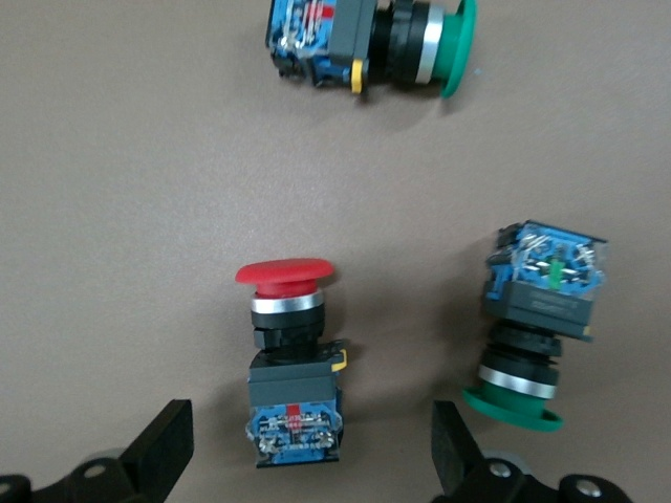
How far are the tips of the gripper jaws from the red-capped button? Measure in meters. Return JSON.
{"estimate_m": 0.055}
